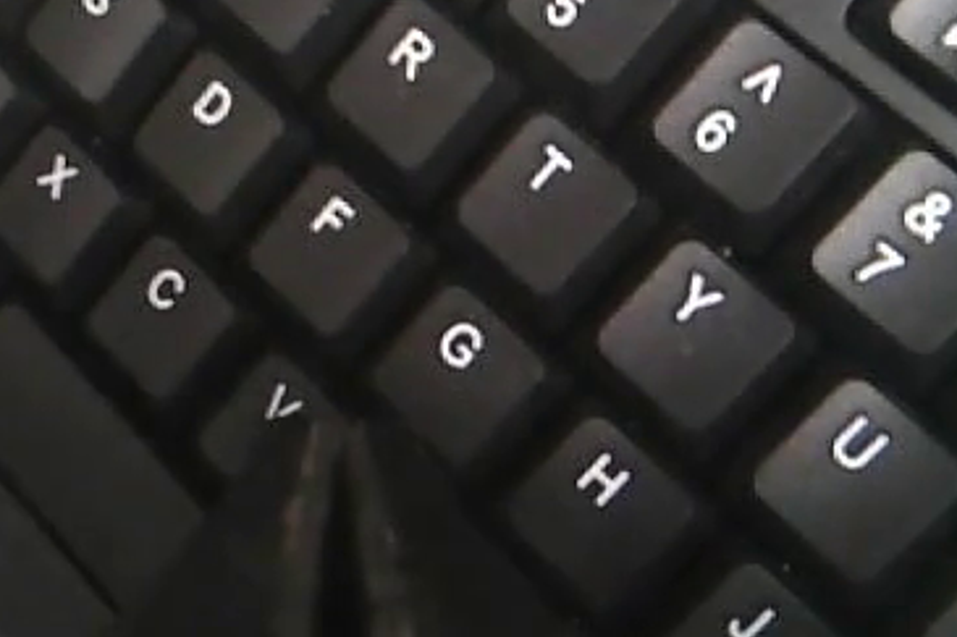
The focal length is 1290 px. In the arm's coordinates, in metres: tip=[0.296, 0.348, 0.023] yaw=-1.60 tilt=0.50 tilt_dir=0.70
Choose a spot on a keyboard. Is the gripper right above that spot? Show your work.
Keyboard: at (593, 61)
Spot straight below the gripper: (390, 538)
Gap right in the image ≈ 0.021 m
Gap up in the image ≈ 0.050 m
Image right, in the arm's axes = (cos(yaw), sin(yaw)) = (cos(-1.60), sin(-1.60)) = (-0.029, -1.000)
Image up, in the arm's axes = (-sin(yaw), cos(yaw)) = (1.000, -0.029)
Move = gap right · image right + gap up · image up = 0.021 · (-0.029, -1.000) + 0.050 · (1.000, -0.029) = (0.049, -0.022) m
Goal = tip + move = (0.296, 0.348) + (0.049, -0.022) = (0.345, 0.326) m
Distance to move = √(0.049² + (-0.022)²) = 0.054 m
Lined up (within 0.02 m)? 0.054 ≥ 0.02, so no
